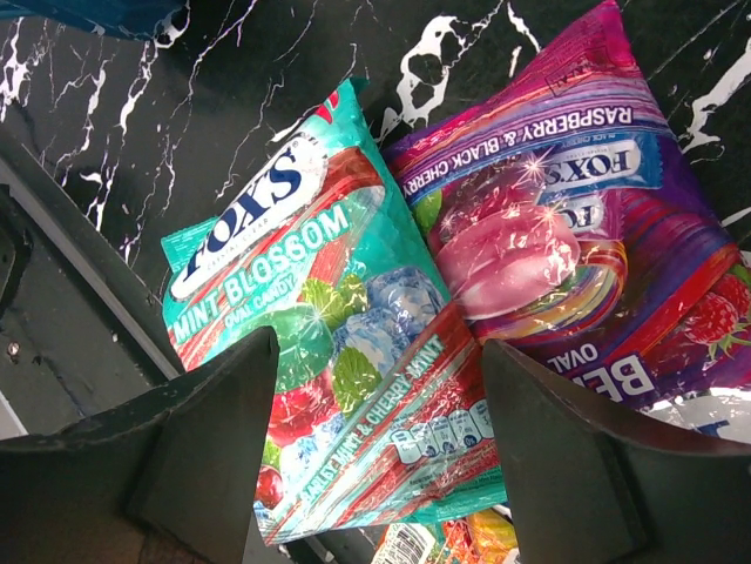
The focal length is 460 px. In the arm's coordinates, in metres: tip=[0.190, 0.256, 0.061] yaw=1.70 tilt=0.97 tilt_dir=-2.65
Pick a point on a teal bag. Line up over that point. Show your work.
Teal bag: pixel (342, 340)
Where the gripper would land: (380, 345)
Offset right in the image: about -0.015 m
Offset up in the image: about 0.001 m
Image right, in the arm's axes = (cos(yaw), sin(yaw)) = (cos(1.70), sin(1.70)) = (-0.129, 0.992)
Image up, in the arm's axes = (-sin(yaw), cos(yaw)) = (-0.992, -0.129)
Move = offset right * image right + offset up * image up = -0.015 * (-0.129, 0.992) + 0.001 * (-0.992, -0.129) = (0.001, -0.015) m
New position = tip + move = (0.190, 0.256) + (0.001, -0.015) = (0.191, 0.241) m
Distance to move = sqrt(0.001^2 + (-0.015)^2) = 0.015 m
Already lined up (within 0.02 m)? 0.015 < 0.02, so yes
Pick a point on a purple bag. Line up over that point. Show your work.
Purple bag: pixel (563, 246)
Where the gripper would land: (380, 345)
Offset right in the image: about 0.055 m
Offset up in the image: about 0.031 m
Image right, in the arm's axes = (cos(yaw), sin(yaw)) = (cos(1.70), sin(1.70)) = (-0.129, 0.992)
Image up, in the arm's axes = (-sin(yaw), cos(yaw)) = (-0.992, -0.129)
Move = offset right * image right + offset up * image up = 0.055 * (-0.129, 0.992) + 0.031 * (-0.992, -0.129) = (-0.038, 0.051) m
New position = tip + move = (0.190, 0.256) + (-0.038, 0.051) = (0.152, 0.307) m
Distance to move = sqrt((-0.038)^2 + 0.051^2) = 0.064 m
Already lined up (within 0.02 m)? 0.064 >= 0.02, so no
